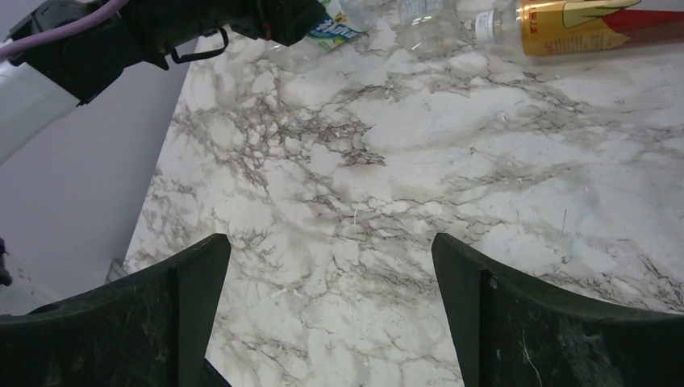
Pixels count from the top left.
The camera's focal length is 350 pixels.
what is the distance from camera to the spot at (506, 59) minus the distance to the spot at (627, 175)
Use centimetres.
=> About 7.6 centimeters
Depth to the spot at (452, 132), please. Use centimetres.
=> About 38.9 centimeters
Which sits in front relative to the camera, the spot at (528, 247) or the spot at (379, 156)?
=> The spot at (528, 247)
